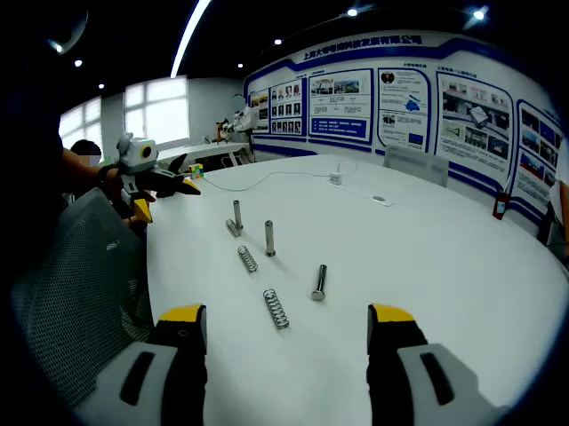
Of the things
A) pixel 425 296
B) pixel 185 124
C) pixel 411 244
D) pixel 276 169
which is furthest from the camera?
pixel 185 124

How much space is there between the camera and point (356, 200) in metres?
0.505

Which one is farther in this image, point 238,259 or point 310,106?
point 310,106

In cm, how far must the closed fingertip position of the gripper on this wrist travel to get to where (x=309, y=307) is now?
9.4

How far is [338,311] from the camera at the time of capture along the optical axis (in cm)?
19.7

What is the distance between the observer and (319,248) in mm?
309

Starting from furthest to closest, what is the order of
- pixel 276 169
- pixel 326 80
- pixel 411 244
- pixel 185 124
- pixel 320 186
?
pixel 185 124
pixel 326 80
pixel 276 169
pixel 320 186
pixel 411 244

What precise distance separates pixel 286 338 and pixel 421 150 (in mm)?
2157

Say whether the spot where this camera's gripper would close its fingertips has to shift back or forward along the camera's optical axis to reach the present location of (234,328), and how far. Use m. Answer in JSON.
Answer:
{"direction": "forward", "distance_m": 0.051}

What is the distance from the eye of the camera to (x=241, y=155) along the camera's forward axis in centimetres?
245.6

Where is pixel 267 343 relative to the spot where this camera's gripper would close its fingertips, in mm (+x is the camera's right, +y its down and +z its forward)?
(-26, 66, 38)

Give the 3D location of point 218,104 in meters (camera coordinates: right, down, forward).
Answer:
(-1.627, -2.695, 3.568)

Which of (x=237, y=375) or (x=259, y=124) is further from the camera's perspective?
(x=259, y=124)

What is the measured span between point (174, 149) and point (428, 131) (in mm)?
3708

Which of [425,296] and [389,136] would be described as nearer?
[425,296]

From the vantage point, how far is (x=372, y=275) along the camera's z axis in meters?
0.248

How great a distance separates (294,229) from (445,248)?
1.084 feet

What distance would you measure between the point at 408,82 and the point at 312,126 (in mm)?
1614

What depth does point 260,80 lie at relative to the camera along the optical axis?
10.311 feet

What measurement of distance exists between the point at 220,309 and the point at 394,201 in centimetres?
54.1

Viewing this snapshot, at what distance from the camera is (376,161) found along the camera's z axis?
2.050m

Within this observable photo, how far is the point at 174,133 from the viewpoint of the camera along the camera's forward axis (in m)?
3.277

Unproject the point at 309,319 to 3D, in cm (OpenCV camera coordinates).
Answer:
(2.5, 11.4, 19.0)

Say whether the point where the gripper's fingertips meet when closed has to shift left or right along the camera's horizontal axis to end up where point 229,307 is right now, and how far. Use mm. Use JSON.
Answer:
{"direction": "left", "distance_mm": 75}

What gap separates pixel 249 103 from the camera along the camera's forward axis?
3.712 meters

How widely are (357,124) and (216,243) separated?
7.668 feet

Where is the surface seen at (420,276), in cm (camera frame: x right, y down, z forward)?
(21.1, 9.1, 23.4)
